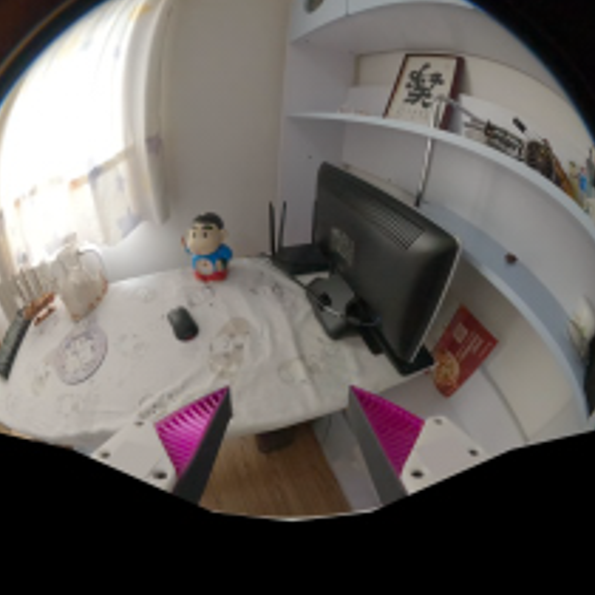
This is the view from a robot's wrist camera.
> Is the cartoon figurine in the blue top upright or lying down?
upright
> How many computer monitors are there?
There is one computer monitor.
> Tell me which of the mouse at (182, 324) and the desk at (131, 392) sits nearer to the lens.
The desk.
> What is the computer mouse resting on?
a table with a white patterned tablecloth
> Camera-wise, the surface at (140, 449) or the surface at (468, 426), which is closer?
The surface at (140, 449).
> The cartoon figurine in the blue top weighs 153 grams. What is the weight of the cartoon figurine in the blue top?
153 grams
